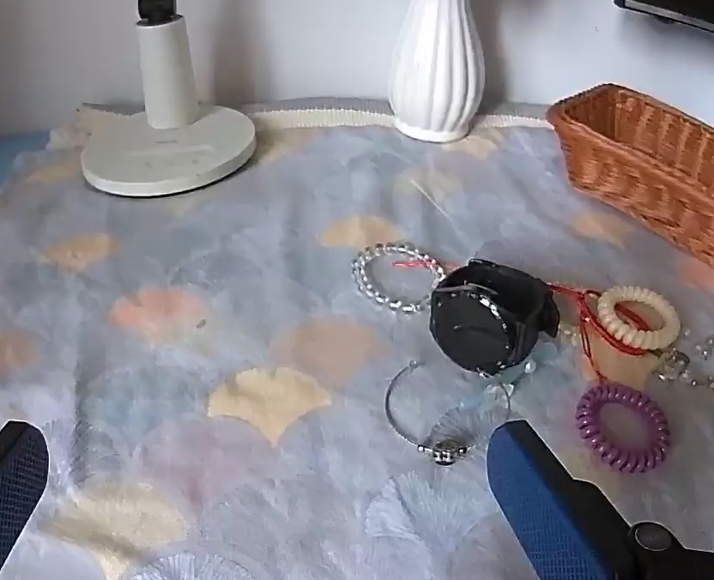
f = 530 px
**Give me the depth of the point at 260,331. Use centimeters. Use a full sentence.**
From where the picture was taken, the point at 260,331 is about 28.4 centimeters away.

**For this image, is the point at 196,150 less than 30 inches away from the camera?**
yes

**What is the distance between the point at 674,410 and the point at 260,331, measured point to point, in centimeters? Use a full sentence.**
As the crow flies, the point at 674,410 to the point at 260,331 is 23.8 centimeters.

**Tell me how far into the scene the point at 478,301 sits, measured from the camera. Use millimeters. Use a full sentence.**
In camera coordinates, the point at 478,301 has a depth of 251 millimeters.

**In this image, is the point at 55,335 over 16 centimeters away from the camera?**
yes

